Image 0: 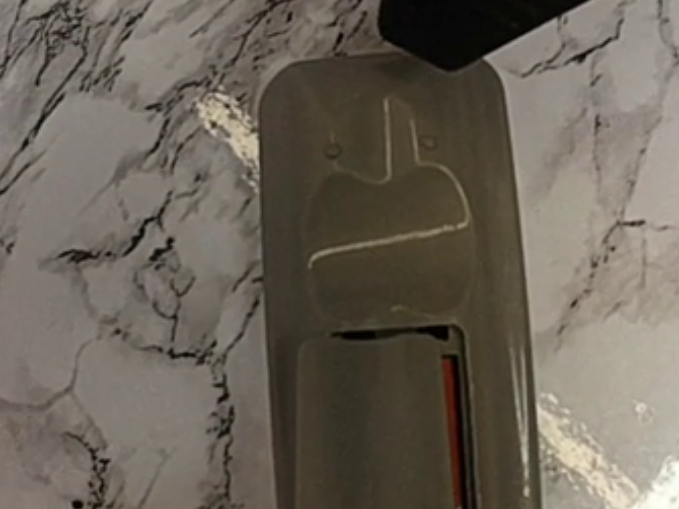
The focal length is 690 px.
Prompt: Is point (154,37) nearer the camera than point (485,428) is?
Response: No.

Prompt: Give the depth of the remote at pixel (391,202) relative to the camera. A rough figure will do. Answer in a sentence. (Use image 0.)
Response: The remote at pixel (391,202) has a depth from the camera of 5 inches.

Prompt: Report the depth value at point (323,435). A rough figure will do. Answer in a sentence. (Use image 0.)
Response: Measured from the camera, point (323,435) is 4 inches away.

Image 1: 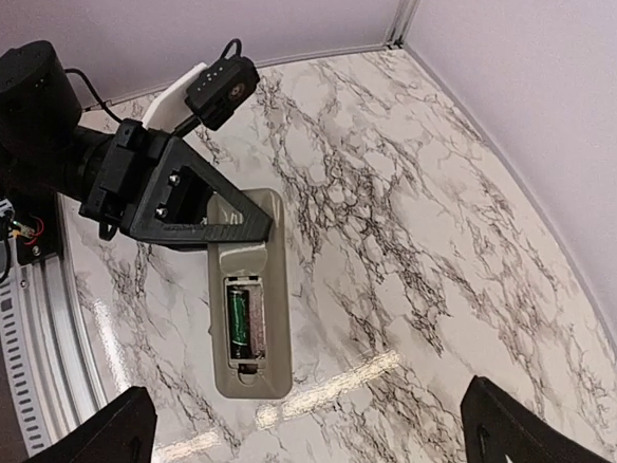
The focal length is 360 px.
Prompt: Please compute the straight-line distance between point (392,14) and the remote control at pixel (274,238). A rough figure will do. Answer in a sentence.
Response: A straight line from point (392,14) to the remote control at pixel (274,238) would be 29 inches long.

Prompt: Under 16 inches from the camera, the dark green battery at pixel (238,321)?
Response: Yes.

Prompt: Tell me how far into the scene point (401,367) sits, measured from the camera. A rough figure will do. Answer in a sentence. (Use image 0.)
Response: From the lens, point (401,367) is about 4 inches away.

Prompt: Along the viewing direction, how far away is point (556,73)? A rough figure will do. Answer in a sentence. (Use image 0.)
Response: The depth of point (556,73) is 6 inches.

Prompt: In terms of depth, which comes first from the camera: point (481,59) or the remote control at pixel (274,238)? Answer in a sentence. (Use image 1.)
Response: Between point (481,59) and the remote control at pixel (274,238), the one closer to the camera is the remote control at pixel (274,238).

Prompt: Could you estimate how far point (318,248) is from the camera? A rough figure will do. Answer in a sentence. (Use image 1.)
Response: The camera depth at point (318,248) is 18 inches.

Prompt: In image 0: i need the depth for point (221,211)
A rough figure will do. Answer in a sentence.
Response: From where the picture was taken, point (221,211) is about 6 inches away.

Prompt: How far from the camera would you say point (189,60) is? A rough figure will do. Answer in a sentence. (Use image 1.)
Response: The picture puts point (189,60) at a depth of 24 inches.

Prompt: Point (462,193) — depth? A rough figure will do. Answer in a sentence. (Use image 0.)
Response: The depth of point (462,193) is 5 inches.

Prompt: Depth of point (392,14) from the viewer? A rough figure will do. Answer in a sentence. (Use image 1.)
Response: The estimated depth of point (392,14) from the camera is 28 inches.

